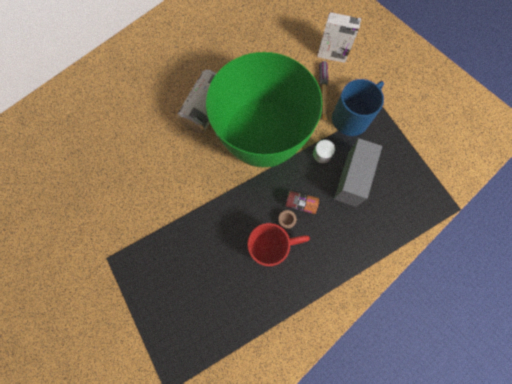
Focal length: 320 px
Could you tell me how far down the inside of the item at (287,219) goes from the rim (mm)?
17
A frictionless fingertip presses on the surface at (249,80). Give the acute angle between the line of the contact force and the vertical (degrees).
79
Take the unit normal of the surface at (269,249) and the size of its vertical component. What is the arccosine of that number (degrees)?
0
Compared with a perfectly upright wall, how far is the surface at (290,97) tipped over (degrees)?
13
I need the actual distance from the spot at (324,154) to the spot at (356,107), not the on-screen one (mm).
154
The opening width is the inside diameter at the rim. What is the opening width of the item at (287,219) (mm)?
25
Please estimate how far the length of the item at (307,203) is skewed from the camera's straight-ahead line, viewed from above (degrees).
74
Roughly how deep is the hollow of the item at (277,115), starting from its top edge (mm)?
130
